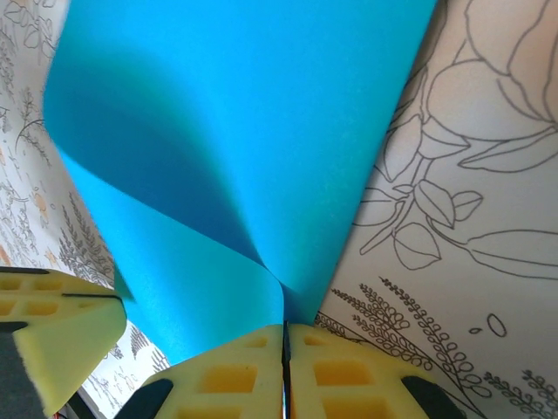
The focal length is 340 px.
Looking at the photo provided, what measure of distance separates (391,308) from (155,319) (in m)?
0.102

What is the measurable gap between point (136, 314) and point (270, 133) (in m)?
0.117

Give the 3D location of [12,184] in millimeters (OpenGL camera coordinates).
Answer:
(-181, 17, -227)

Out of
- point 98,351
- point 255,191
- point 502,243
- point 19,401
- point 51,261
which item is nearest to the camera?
point 502,243

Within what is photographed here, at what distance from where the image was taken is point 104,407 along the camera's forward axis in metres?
0.277

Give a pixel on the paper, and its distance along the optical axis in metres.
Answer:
(235, 113), 0.079 metres

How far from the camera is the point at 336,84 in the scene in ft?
0.204

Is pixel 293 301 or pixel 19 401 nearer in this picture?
pixel 293 301

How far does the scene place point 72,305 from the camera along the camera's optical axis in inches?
4.98

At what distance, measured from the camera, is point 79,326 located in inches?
4.83

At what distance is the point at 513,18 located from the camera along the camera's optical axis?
0.045 meters

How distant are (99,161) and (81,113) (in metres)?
0.018

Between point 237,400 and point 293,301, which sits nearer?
point 237,400

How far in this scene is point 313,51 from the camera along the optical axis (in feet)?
0.206

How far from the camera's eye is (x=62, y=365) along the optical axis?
0.117m

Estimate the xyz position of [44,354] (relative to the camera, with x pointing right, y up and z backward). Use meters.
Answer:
(-0.078, -0.048, -0.111)

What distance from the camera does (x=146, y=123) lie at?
0.102 m
